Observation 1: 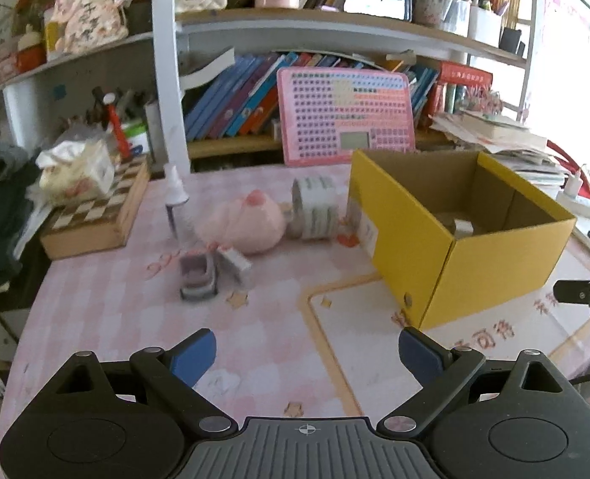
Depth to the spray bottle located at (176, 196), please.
0.377 m
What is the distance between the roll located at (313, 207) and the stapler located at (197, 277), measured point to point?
0.159 m
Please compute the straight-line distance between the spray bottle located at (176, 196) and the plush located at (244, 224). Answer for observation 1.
0.099 m
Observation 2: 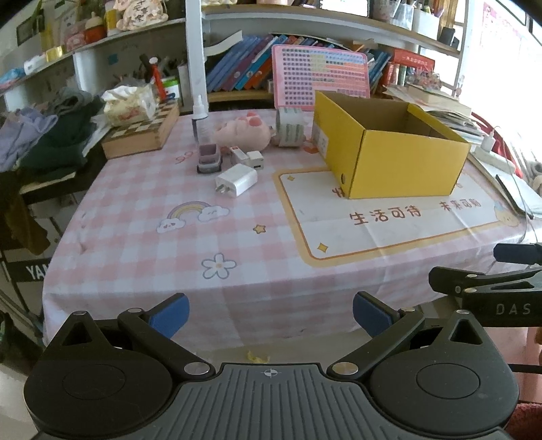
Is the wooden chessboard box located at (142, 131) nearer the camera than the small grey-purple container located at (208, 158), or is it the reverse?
the small grey-purple container
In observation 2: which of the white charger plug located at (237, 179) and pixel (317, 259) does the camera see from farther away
the white charger plug located at (237, 179)
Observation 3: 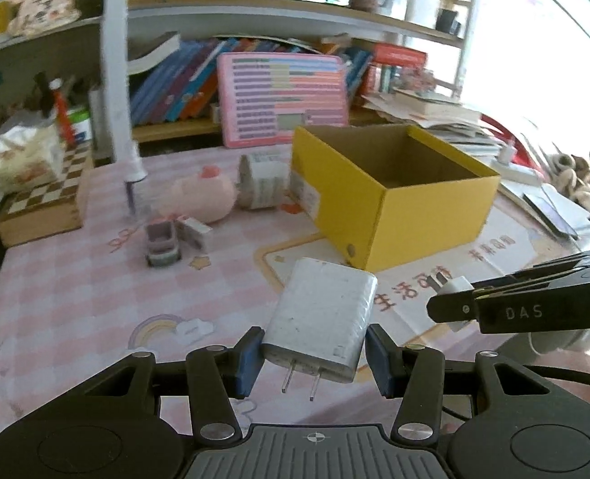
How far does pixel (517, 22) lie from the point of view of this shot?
1.185 m
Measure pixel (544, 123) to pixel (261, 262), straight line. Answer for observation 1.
1.514 m
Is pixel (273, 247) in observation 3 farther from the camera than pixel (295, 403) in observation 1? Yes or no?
yes
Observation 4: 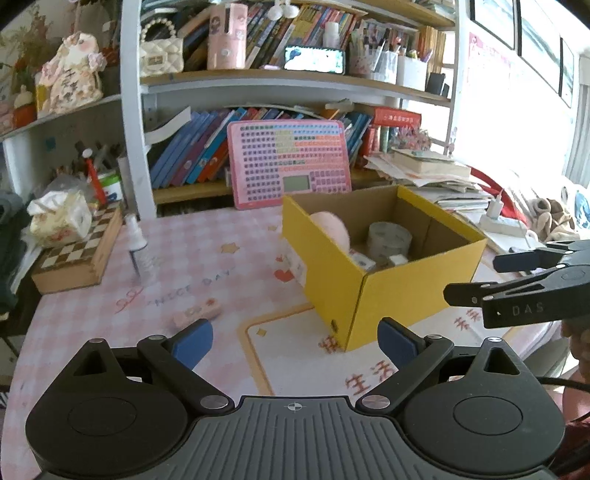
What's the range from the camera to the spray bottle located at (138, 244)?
0.358 m
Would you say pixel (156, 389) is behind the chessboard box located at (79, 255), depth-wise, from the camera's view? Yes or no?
no
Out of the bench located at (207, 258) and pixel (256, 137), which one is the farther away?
pixel (256, 137)
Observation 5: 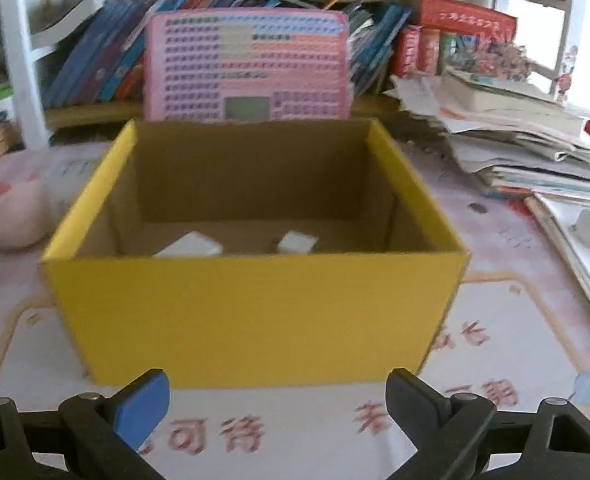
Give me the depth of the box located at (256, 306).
0.230 m
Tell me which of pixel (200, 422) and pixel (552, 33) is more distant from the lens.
pixel (552, 33)
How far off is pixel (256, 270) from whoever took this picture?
0.215 m
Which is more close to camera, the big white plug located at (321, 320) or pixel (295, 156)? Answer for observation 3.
the big white plug located at (321, 320)
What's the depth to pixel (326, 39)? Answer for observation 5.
0.605 m
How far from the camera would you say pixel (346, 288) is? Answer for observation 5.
0.227 m
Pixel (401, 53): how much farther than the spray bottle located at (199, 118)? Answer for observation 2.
0.232 m
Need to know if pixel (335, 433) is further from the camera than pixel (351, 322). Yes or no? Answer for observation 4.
no
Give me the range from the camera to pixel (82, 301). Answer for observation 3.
0.324 m
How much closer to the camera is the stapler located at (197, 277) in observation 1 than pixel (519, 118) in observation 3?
1.031 m
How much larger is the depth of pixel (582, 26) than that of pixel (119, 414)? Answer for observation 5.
0.458 m
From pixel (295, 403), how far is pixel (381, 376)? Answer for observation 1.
0.082 m
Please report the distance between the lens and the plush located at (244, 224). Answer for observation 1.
0.366 m
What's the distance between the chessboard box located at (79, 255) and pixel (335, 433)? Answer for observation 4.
0.502 m
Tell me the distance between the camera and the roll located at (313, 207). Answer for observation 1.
0.380 m
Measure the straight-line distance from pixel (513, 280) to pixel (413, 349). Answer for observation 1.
0.284 m
